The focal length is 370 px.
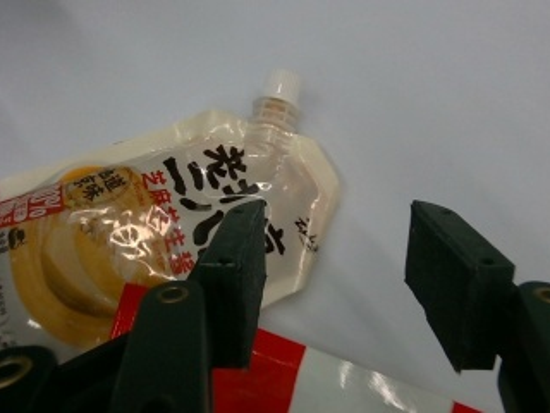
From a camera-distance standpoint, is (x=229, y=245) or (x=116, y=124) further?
(x=116, y=124)

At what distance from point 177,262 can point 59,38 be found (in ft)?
0.500

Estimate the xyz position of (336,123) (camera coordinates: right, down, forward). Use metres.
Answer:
(0.031, -0.042, 0.186)

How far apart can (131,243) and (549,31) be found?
10.31 inches

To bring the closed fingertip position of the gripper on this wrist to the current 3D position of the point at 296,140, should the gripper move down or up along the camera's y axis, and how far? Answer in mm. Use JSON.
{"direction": "up", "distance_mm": 36}

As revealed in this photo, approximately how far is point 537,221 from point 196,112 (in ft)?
0.558

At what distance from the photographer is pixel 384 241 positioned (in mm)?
159

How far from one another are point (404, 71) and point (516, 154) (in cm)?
7.3

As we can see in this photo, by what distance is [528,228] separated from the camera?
161mm

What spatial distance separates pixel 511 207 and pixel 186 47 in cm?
18.5

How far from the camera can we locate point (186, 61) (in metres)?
0.203

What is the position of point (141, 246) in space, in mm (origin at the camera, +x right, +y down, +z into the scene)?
(-49, 15, 142)

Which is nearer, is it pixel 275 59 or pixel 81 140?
pixel 81 140

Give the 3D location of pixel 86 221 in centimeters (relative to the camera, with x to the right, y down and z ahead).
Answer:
(-6.9, 0.5, 14.4)

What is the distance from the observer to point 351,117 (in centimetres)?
18.7

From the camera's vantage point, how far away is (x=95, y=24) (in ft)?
0.703

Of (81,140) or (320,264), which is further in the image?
(81,140)

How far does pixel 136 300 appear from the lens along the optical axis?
13.1cm

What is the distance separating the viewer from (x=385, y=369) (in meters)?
0.138

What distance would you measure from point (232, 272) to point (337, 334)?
8.7 centimetres

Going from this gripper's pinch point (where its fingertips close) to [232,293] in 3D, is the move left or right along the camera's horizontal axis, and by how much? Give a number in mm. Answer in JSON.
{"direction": "left", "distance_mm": 26}

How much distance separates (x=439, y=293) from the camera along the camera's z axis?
0.080m

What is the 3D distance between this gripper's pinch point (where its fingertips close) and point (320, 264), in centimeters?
4.7

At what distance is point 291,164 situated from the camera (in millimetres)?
164

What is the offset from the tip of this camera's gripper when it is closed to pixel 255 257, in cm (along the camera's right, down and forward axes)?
(-2.2, 0.5, -2.4)

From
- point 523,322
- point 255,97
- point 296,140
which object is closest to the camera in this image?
point 523,322

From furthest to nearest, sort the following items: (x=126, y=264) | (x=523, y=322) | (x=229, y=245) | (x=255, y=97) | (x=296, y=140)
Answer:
(x=255, y=97) → (x=296, y=140) → (x=126, y=264) → (x=229, y=245) → (x=523, y=322)
